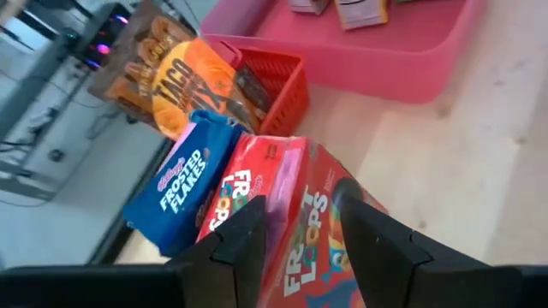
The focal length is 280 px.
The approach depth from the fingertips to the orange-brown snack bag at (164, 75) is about 0.118 metres.
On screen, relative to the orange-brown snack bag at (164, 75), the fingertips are lower.
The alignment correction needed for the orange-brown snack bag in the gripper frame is 0.094 metres to the left and 0.042 metres up.
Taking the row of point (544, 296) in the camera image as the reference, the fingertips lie above it.
